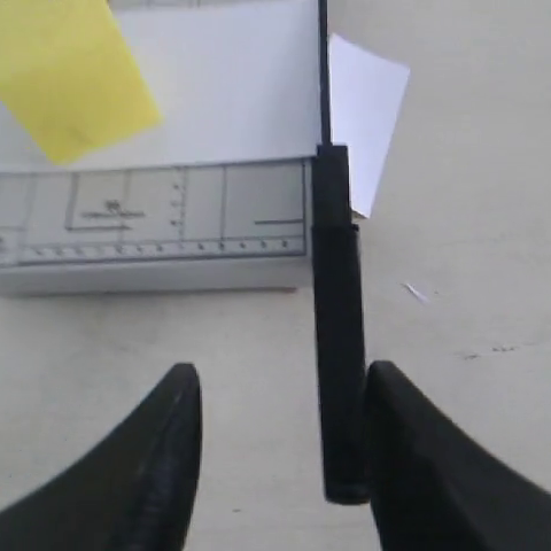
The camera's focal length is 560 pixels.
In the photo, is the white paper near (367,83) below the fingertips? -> No.
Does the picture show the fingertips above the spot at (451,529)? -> Yes.
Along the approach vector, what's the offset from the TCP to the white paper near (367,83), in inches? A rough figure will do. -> 10 inches.
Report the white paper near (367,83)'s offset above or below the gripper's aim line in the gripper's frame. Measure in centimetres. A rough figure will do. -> 5 centimetres up.
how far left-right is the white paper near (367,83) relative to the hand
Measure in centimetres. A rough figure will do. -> 5 centimetres right.
